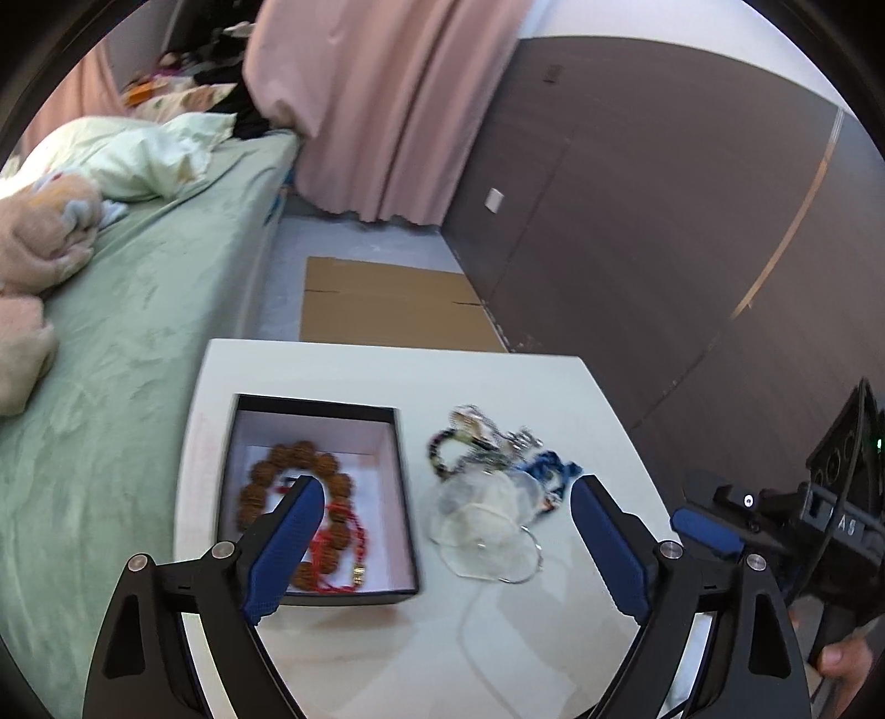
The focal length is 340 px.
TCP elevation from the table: 107 millimeters
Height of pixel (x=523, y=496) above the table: 20 millimeters
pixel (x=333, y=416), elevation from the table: 46 millimeters
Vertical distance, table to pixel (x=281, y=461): 17 millimeters
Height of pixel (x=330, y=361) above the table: 0 millimeters
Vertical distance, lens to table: 220 millimeters
